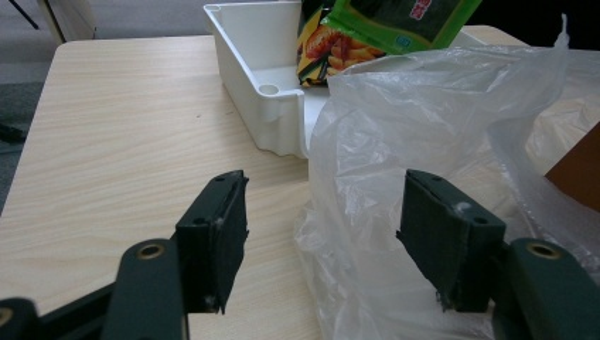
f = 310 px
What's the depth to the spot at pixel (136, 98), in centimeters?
33.8

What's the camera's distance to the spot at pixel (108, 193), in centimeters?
24.6

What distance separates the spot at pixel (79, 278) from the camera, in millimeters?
198

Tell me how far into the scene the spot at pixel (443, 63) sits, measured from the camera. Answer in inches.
7.0

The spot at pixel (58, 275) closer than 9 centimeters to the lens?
no

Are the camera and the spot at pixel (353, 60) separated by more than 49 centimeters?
no

